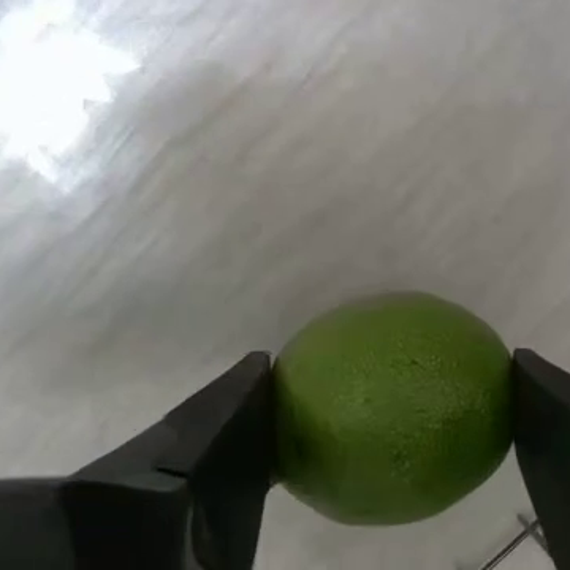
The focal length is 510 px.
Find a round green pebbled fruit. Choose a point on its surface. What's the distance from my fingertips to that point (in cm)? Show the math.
Where the fingertips would meet: at (391, 379), depth ≈ 11.0 cm
Round green pebbled fruit: at (393, 390), depth ≈ 8.9 cm
Forward = object depth - fingertip depth = 8.9 - 11.0 = -2.1 cm
Right of the fingertips ≈ -0.2 cm
Down from the fingertips ≈ -0.2 cm
Total distance = √(forward² + right² + down²) = √((-2.1)² + (-0.2)² + (-0.2)²) = 2.1 cm
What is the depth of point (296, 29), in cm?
10.7
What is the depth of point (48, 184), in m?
0.100
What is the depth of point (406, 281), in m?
0.131
